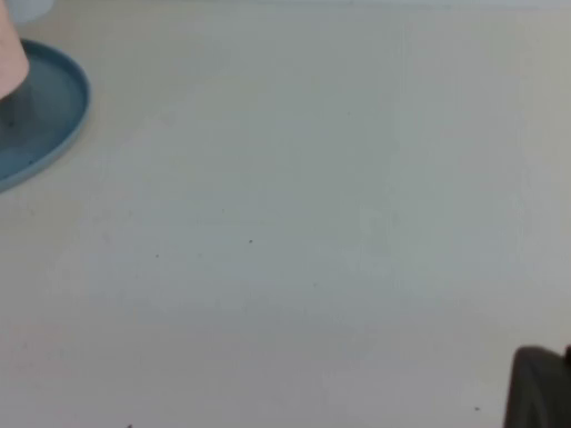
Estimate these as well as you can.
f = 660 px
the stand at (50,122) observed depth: 42 cm
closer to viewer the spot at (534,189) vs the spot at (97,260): the spot at (97,260)
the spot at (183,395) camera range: 28 cm
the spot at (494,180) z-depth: 40 cm
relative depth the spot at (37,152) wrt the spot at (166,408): 12 cm
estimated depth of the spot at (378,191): 38 cm
